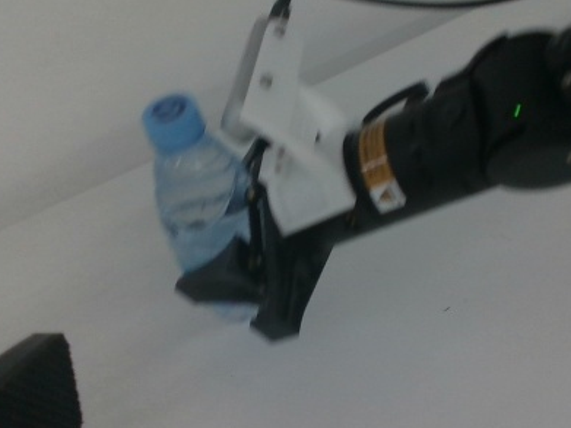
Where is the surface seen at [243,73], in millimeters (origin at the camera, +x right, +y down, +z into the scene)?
(-22, -73, 342)

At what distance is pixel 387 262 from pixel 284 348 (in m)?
0.11

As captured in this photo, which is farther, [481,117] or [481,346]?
[481,346]

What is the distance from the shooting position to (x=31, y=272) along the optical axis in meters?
0.55

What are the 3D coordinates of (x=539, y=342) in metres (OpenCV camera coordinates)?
(0.175, 0.089, 0.450)

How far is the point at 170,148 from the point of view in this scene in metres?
0.37

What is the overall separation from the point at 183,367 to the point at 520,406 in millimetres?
230

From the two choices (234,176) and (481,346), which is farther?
(481,346)

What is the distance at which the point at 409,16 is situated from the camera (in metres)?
0.77

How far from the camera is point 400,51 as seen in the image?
71.3cm

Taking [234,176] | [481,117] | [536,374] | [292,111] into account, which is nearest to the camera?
[481,117]

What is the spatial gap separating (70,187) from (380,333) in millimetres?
358

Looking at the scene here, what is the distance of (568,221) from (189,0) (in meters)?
0.39

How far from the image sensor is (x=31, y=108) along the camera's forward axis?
1.954 feet

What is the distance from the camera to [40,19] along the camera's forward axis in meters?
0.55

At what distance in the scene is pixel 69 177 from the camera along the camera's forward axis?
0.66 m

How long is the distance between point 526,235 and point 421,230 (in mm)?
81

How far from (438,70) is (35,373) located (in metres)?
0.64

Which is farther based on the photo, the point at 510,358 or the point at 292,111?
the point at 510,358

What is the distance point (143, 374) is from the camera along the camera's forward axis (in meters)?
0.47

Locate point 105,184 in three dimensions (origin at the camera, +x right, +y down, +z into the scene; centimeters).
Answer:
(-16.4, -2.7, 61.4)

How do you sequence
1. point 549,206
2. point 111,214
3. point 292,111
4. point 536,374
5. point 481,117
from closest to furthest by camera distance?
point 481,117 < point 292,111 < point 536,374 < point 549,206 < point 111,214

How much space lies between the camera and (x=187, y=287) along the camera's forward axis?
1.363ft
